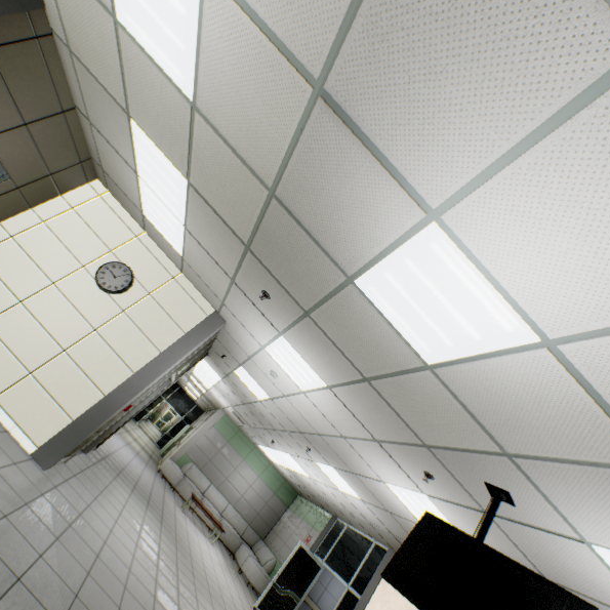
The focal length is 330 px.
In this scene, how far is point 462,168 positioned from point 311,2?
113cm

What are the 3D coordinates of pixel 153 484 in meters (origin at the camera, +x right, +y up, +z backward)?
(-4.69, -5.53, -9.97)

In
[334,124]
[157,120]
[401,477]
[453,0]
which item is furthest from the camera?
[401,477]

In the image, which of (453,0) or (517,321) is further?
(517,321)

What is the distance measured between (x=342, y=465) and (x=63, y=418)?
4943mm

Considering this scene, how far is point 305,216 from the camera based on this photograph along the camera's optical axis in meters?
2.70

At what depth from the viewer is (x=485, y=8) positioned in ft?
4.15

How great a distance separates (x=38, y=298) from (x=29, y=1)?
371cm

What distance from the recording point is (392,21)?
1483 millimetres

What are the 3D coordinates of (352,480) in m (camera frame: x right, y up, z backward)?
(0.96, -3.62, -6.80)

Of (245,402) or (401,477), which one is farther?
(245,402)

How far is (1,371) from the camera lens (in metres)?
4.56

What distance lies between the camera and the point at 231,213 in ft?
11.4

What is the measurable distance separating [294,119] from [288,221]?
0.88m

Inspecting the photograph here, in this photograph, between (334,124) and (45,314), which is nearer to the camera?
(334,124)

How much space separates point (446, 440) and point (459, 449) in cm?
14

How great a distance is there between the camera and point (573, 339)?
1851 mm

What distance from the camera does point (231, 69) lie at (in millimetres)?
2262

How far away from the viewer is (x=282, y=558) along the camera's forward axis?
37.3ft

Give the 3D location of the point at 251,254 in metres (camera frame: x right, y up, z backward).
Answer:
(-0.61, 0.57, -3.72)

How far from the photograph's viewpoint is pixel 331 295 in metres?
3.17

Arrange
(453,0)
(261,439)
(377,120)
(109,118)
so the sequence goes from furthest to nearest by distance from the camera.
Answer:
(261,439) → (109,118) → (377,120) → (453,0)

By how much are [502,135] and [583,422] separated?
186cm
